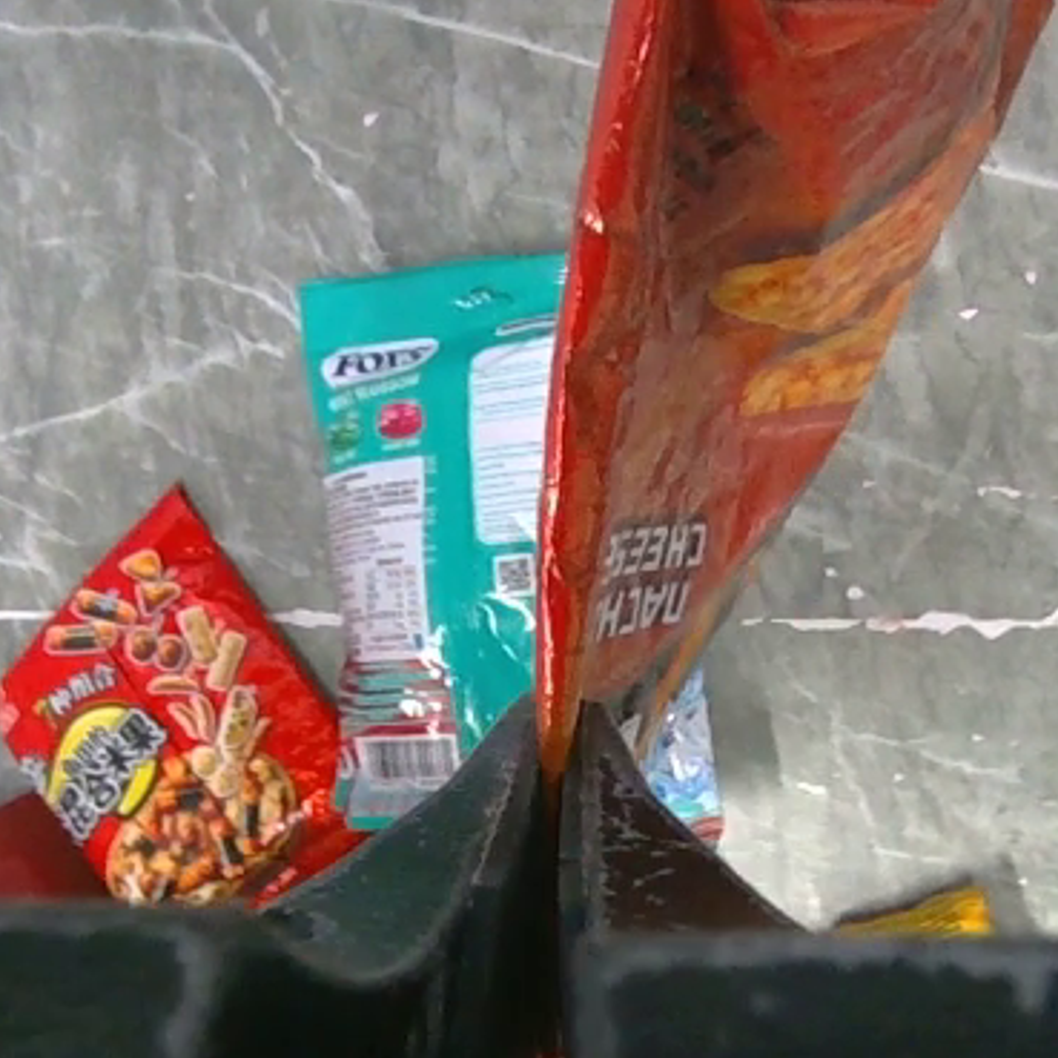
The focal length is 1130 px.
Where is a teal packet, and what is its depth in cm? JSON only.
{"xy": [428, 359], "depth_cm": 33.8}
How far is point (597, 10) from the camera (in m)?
0.330
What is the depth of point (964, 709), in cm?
31.2
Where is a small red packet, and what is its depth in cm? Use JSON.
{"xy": [161, 715], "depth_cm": 37.8}
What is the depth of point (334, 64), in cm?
36.3
